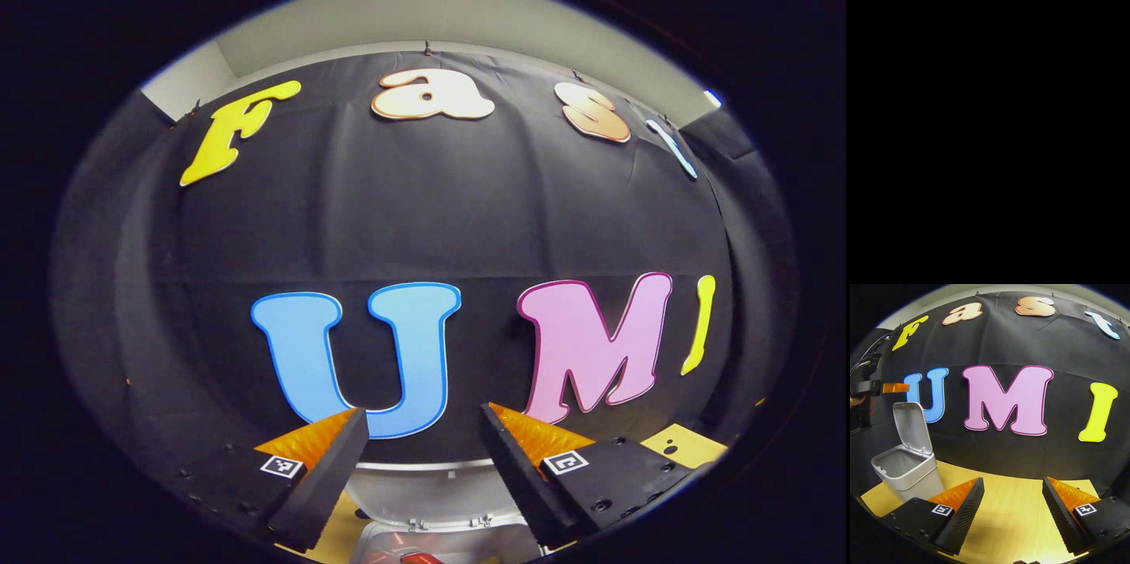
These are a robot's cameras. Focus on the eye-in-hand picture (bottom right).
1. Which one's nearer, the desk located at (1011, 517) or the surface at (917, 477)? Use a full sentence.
Of the desk located at (1011, 517) and the surface at (917, 477), the lower depth value goes to the surface at (917, 477).
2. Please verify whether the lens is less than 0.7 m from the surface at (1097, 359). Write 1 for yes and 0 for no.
1
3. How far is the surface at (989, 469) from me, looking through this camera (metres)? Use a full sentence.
In camera coordinates, the surface at (989, 469) has a depth of 0.618 m.
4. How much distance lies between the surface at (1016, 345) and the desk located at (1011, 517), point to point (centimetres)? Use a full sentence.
As the crow flies, the surface at (1016, 345) to the desk located at (1011, 517) is 74.2 cm.
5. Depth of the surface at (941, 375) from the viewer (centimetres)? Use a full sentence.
The estimated depth of the surface at (941, 375) from the camera is 49.7 cm.
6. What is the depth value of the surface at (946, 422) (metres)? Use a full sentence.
The estimated depth of the surface at (946, 422) from the camera is 0.571 m.
